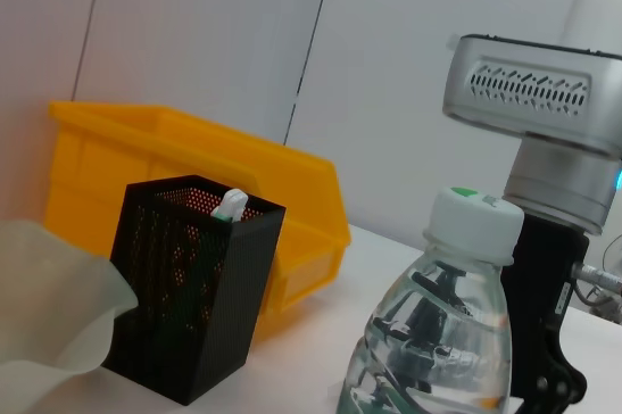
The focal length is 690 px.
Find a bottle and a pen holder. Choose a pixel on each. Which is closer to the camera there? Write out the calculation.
Bottle: pixel (433, 350), depth ~ 23.1 cm
Pen holder: pixel (196, 268), depth ~ 38.8 cm
Comparison: 23.1 < 38.8
Closer to the camera: bottle
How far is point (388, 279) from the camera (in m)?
0.72
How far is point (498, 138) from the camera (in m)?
0.85
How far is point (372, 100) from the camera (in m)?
0.90
